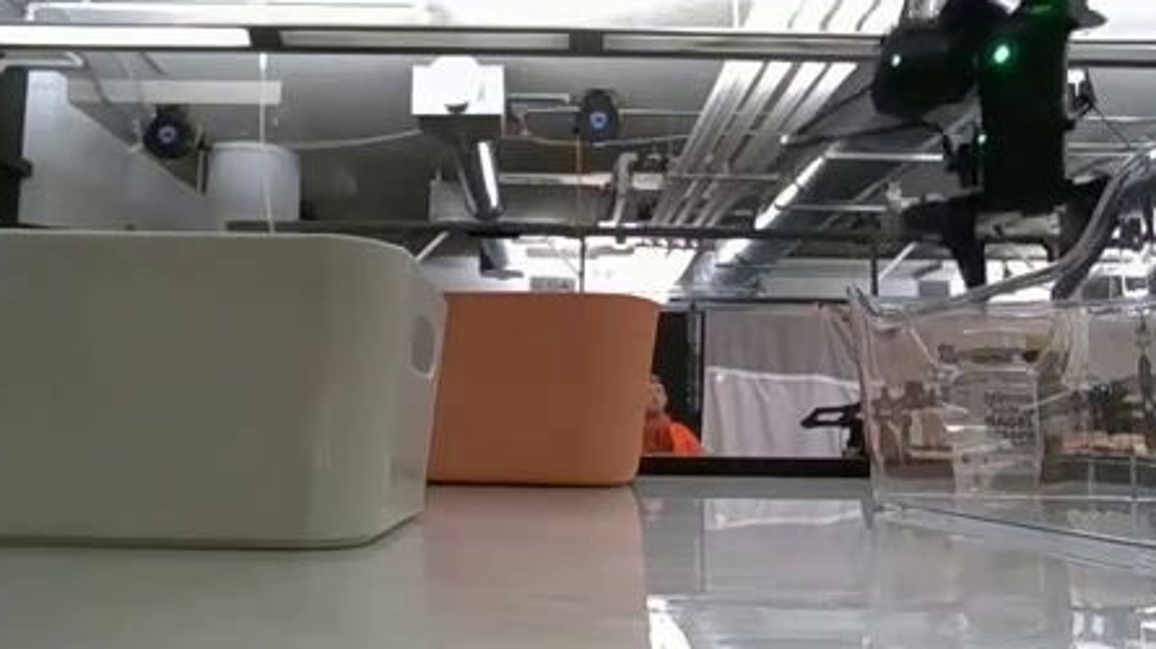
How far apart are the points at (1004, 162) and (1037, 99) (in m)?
0.045
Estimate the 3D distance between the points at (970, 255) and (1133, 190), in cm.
11.0
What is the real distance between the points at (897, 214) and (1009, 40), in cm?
13.2
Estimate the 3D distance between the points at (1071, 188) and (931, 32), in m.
0.156
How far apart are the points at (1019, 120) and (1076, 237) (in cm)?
10.6
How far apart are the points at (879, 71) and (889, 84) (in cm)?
1.4
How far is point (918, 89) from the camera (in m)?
0.636
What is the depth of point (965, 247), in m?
0.616
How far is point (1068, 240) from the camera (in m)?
0.635
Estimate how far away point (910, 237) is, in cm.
61.7
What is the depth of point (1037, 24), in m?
0.559
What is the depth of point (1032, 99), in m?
0.576
